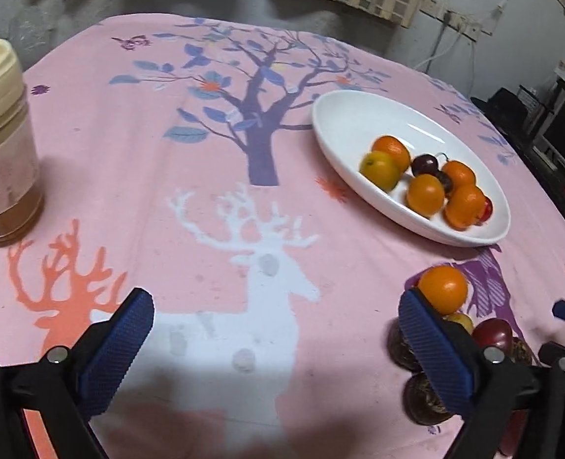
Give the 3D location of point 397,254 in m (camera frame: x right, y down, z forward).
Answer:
(0.092, 0.020, 0.228)

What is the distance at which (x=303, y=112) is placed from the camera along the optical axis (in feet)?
1.122

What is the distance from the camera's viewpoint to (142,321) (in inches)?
3.98

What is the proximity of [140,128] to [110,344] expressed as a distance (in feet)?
0.746

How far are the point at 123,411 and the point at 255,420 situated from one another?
0.066m

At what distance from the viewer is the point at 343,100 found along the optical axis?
0.342m

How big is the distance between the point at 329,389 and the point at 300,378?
0.018 meters

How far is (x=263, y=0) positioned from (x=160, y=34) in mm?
626

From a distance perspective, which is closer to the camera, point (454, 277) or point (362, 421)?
point (362, 421)

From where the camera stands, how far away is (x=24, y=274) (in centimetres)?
13.6

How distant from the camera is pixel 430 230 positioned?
0.213m

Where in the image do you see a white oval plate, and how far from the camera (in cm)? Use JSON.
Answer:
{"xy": [344, 115], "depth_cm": 33.6}

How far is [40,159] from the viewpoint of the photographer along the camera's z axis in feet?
0.620

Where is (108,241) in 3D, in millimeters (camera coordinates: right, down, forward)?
(-110, 9, 169)

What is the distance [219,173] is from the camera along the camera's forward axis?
23.7cm

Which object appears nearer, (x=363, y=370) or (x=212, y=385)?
(x=212, y=385)

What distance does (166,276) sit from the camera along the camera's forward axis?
0.551ft
